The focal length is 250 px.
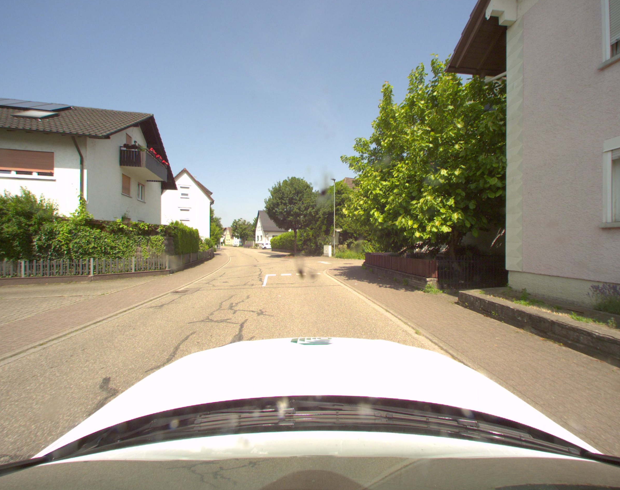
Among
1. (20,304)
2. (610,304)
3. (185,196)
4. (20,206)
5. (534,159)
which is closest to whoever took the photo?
(610,304)

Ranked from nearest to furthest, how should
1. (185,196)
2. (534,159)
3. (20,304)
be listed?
(534,159) → (20,304) → (185,196)

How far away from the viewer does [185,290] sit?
29.1 feet

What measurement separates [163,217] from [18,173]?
15.7 meters

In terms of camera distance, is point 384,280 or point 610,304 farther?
point 384,280

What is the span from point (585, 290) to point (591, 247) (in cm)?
76

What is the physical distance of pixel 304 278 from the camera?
1107 centimetres

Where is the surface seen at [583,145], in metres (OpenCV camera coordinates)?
(4.88, -1.74, 4.53)

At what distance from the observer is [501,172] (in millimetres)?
6143

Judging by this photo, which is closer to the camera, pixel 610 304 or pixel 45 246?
pixel 610 304

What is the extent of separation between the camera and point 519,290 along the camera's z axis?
558cm

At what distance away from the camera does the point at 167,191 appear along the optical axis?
27.8 metres

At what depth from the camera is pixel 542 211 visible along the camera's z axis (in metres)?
5.25

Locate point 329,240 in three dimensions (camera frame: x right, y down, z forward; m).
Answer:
(2.03, -0.50, 27.27)

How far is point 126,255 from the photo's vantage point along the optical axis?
1156cm

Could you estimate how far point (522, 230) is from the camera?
18.6ft

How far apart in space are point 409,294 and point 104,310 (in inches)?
303

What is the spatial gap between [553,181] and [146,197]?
75.3 ft

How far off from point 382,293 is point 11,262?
1386 cm

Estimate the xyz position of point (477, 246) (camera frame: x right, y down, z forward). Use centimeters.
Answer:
(842, 6, 1280)

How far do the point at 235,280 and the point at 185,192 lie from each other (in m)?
21.9

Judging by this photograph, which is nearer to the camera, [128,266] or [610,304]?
[610,304]

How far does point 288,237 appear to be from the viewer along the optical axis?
36.7m
